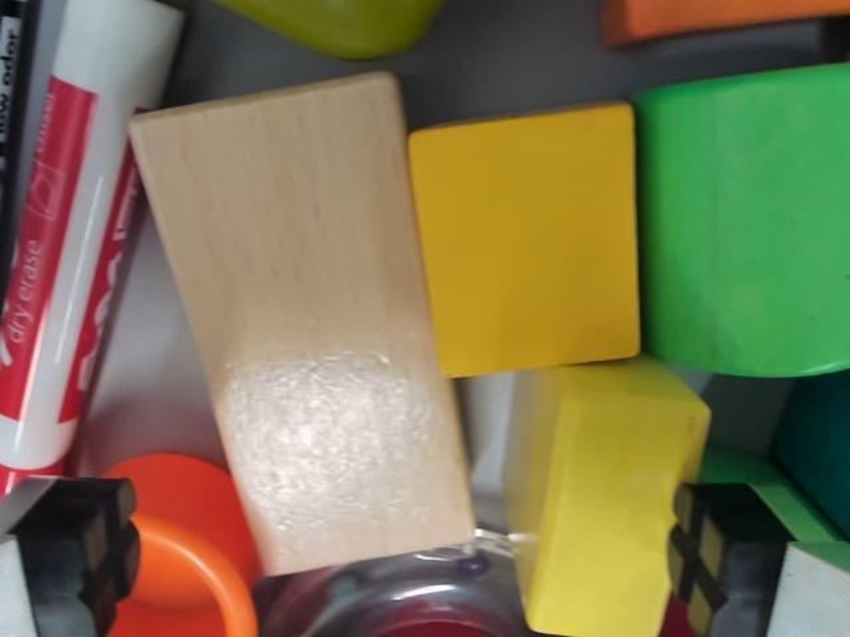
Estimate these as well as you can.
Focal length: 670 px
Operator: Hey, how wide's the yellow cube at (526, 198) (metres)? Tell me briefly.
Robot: About 0.034m.
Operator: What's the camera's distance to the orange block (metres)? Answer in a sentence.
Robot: It's about 0.109m away.
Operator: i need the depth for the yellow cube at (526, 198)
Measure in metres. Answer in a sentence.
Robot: The depth is 0.104m.
